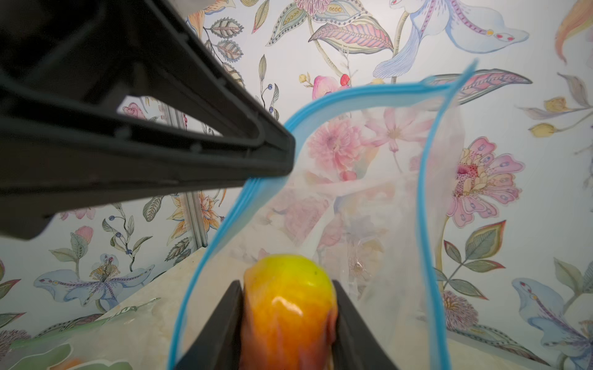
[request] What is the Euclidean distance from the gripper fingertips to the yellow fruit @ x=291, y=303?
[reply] 33mm.
